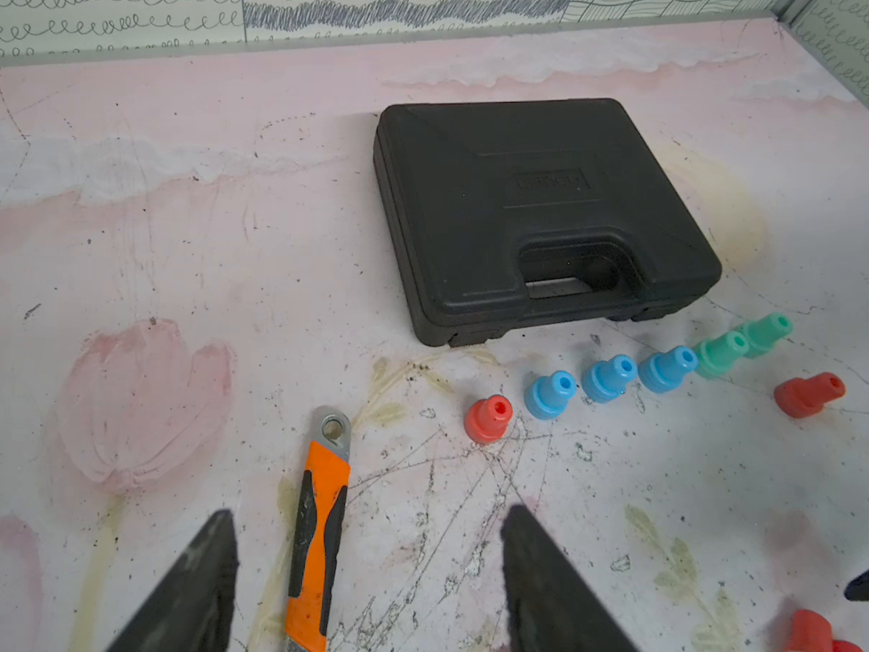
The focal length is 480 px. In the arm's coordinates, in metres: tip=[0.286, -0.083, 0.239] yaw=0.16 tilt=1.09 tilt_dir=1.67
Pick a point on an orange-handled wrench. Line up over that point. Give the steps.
Orange-handled wrench: pixel (316, 552)
Spot straight below the gripper: (327, 597)
Error right in the image ≈ -0.007 m
Error up in the image ≈ 0.020 m
Image right, in the arm's axes = (cos(yaw), sin(yaw)) = (cos(0.16), sin(0.16)) = (0.987, 0.159)
Image up, in the arm's axes = (-sin(yaw), cos(yaw)) = (-0.159, 0.987)
Move = error right × image right + error up × image up = -0.007 × (0.987, 0.159) + 0.020 × (-0.159, 0.987) = (-0.010, 0.019) m
New position = tip + move = (0.286, -0.083) + (-0.010, 0.019) = (0.276, -0.064) m
Length of the move = √((-0.010)² + 0.019²) = 0.021 m
Lined up already (within 0.02 m)? 0.021 ≥ 0.02, so no
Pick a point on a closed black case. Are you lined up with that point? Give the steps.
Closed black case: pixel (539, 207)
Spot straight below the gripper: (327, 597)
Error right in the image ≈ 0.145 m
Error up in the image ≈ 0.228 m
Image right, in the arm's axes = (cos(yaw), sin(yaw)) = (cos(0.16), sin(0.16)) = (0.987, 0.159)
Image up, in the arm's axes = (-sin(yaw), cos(yaw)) = (-0.159, 0.987)
Move = error right × image right + error up × image up = 0.145 × (0.987, 0.159) + 0.228 × (-0.159, 0.987) = (0.107, 0.248) m
New position = tip + move = (0.286, -0.083) + (0.107, 0.248) = (0.393, 0.165) m
Length of the move = √(0.107² + 0.248²) = 0.270 m
Lined up (within 0.02 m)? 0.270 ≥ 0.02, so no
